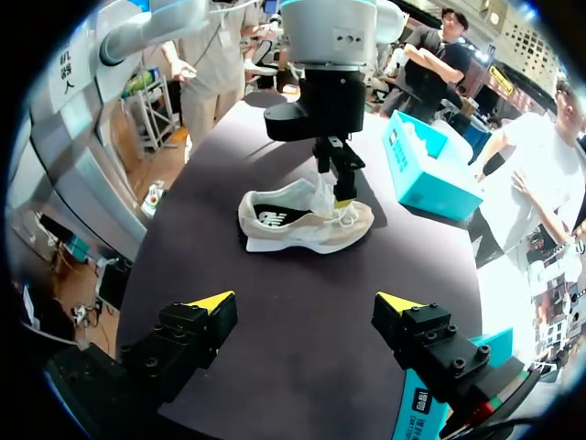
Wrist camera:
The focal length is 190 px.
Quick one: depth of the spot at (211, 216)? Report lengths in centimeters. about 40.7 centimeters
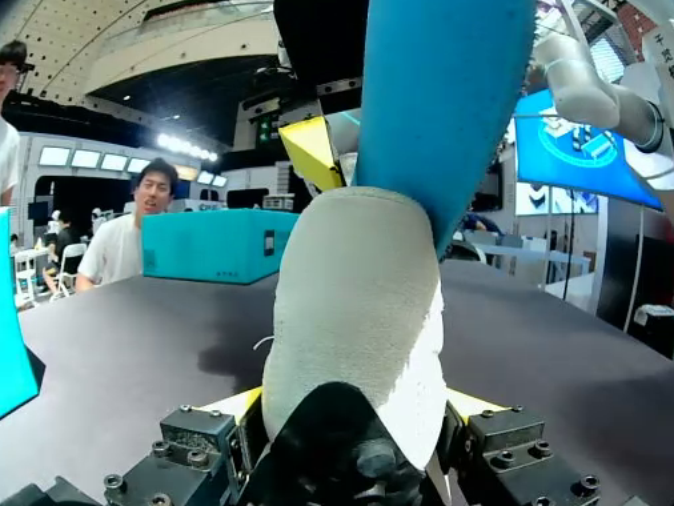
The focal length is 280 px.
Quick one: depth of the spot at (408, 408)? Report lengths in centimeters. about 5.6 centimeters
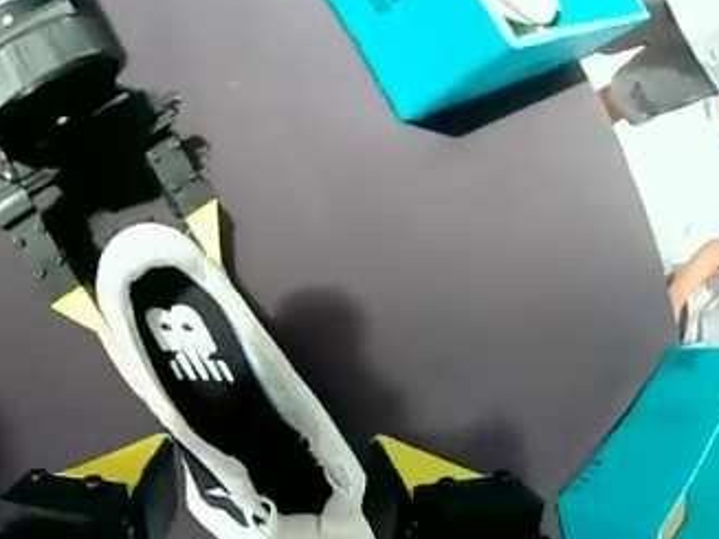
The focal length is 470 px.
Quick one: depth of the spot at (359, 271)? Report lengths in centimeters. about 34.7 centimeters
